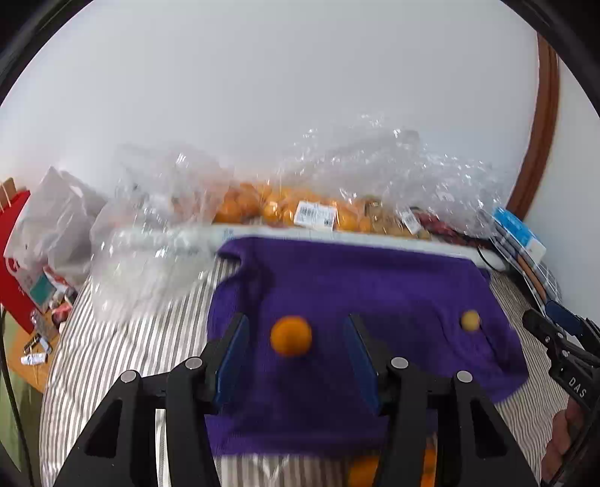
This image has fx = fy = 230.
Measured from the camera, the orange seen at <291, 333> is 17.8cm away.
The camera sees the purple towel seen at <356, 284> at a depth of 26.2cm.
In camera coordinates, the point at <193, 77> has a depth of 25.4cm.
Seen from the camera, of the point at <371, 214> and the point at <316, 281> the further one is the point at <371, 214>.
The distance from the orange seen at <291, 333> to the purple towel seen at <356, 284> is 11.7cm.
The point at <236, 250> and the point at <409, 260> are 21.4cm apart.
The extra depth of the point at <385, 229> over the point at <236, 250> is 12.0cm.
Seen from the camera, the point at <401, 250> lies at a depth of 27.2cm.
